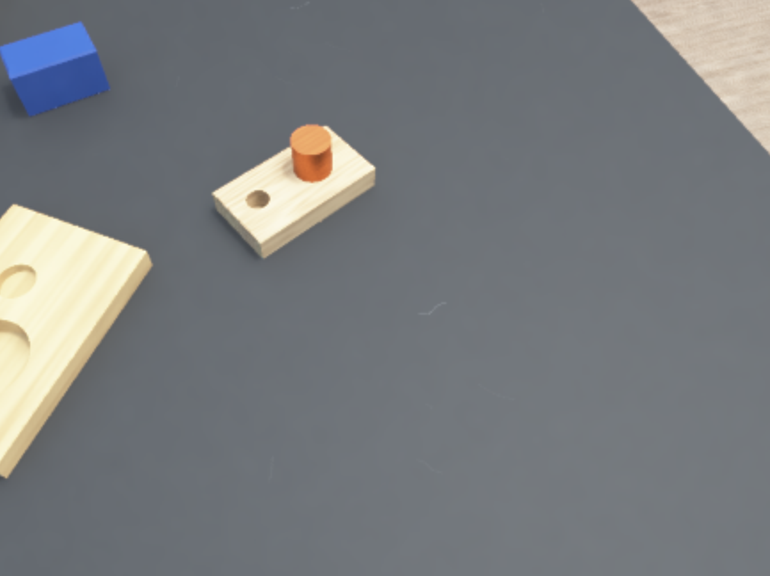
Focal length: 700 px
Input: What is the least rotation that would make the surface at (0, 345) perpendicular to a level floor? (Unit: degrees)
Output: 90
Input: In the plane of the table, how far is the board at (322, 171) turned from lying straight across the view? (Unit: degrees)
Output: 42
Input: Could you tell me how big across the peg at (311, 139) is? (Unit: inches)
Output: 0.7
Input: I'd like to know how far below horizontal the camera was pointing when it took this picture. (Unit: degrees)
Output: 58
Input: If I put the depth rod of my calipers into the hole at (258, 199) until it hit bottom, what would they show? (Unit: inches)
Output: 0.4
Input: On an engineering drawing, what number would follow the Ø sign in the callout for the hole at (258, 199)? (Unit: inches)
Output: 0.4
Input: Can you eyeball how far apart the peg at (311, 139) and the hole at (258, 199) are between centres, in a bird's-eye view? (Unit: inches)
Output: 1.1
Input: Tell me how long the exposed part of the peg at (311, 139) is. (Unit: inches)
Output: 0.7
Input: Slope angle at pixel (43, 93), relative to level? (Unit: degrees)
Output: 90
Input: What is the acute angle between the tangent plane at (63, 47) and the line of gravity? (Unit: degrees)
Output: 90
